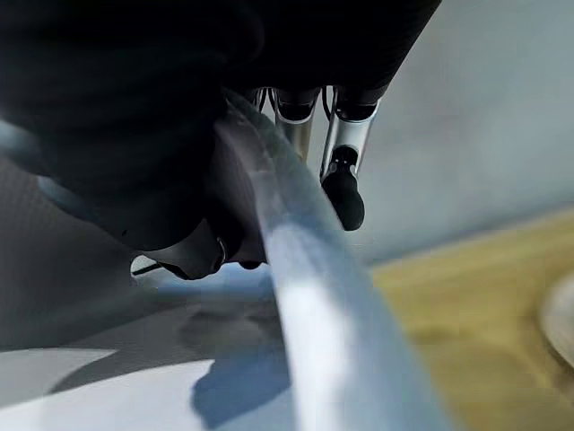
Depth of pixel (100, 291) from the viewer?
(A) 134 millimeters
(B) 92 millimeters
(A)
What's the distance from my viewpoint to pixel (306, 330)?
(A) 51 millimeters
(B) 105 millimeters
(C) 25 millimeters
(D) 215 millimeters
(A)
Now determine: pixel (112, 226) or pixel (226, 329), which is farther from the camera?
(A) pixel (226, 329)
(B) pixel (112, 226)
(A)
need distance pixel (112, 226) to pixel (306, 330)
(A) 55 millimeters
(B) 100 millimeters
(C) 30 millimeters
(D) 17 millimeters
(A)
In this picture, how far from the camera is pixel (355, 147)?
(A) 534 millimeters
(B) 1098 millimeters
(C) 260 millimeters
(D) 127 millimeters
(D)
